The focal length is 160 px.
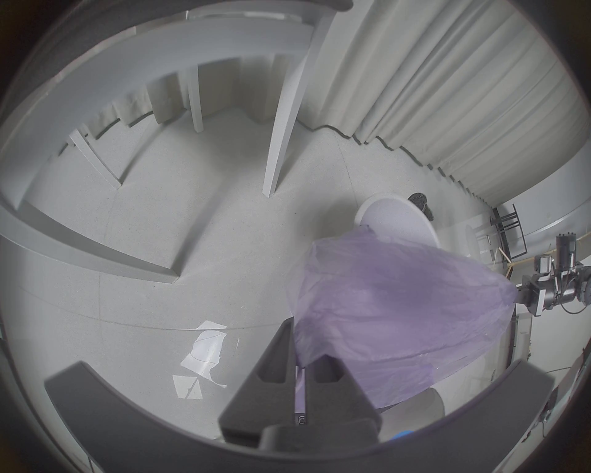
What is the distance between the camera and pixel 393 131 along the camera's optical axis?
629mm

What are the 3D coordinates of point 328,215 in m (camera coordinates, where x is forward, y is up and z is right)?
(0.496, 0.068, 0.106)

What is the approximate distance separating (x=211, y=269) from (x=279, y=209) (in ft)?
0.789

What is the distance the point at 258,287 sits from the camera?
0.367m

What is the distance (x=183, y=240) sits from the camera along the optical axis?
1.152 feet

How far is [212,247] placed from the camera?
368 millimetres

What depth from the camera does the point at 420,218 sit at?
258 millimetres

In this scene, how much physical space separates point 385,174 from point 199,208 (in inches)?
30.36

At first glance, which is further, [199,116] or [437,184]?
[437,184]

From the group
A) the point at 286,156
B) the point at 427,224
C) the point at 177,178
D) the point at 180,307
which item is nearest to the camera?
the point at 427,224

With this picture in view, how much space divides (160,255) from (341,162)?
68.6 centimetres

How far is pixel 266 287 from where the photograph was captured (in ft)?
1.220

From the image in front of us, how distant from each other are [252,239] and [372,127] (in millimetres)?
653

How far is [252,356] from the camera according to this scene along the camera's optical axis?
1.027 feet

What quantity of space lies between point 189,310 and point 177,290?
0.179 feet

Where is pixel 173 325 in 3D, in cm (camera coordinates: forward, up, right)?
(28.3, -20.5, -28.3)

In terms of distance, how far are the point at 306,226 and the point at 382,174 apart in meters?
0.502

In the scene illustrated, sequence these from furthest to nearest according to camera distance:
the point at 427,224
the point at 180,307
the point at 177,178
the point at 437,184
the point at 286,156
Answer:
1. the point at 437,184
2. the point at 286,156
3. the point at 177,178
4. the point at 180,307
5. the point at 427,224

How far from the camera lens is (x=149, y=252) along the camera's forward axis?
1.033ft

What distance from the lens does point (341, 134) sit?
2.178 ft

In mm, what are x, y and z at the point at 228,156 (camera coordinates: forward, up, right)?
(460, 262, -215)

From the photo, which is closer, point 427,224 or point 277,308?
point 427,224

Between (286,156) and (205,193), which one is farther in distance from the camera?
(286,156)
